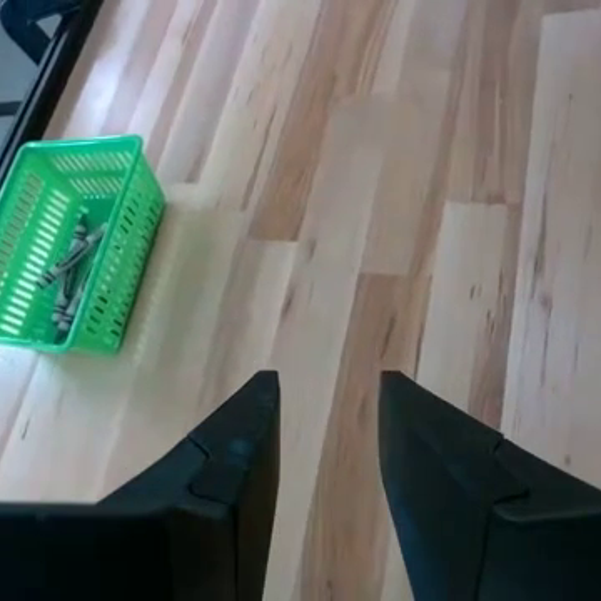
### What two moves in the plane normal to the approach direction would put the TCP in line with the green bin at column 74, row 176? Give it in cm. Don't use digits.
Seventeen centimetres to the left, one centimetre up.

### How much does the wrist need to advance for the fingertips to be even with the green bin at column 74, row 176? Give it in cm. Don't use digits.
Thirty-two centimetres.

